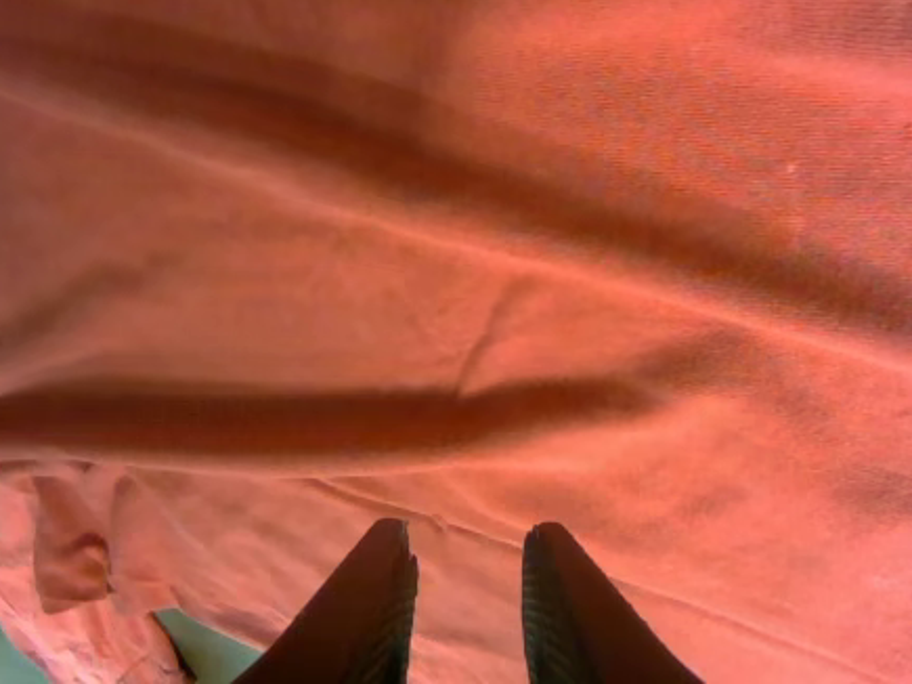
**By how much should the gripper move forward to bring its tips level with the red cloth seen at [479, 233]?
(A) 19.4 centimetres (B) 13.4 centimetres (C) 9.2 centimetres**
C

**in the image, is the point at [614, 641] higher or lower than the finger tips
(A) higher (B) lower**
B

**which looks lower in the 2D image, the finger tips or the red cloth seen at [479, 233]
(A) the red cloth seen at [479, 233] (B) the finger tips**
B

